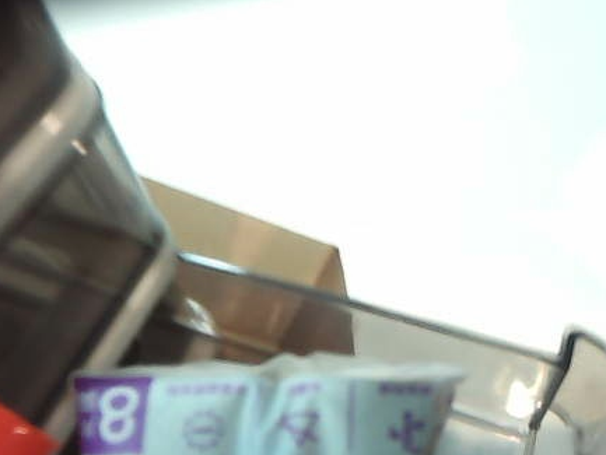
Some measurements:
the spot at [114, 51] to the spot at [86, 441] dist (metres): 0.407
range to the spot at [259, 46] (metres): 0.429
distance from camera to the spot at [114, 51] (metres): 0.445
the spot at [532, 158] range from camera (metres): 0.343
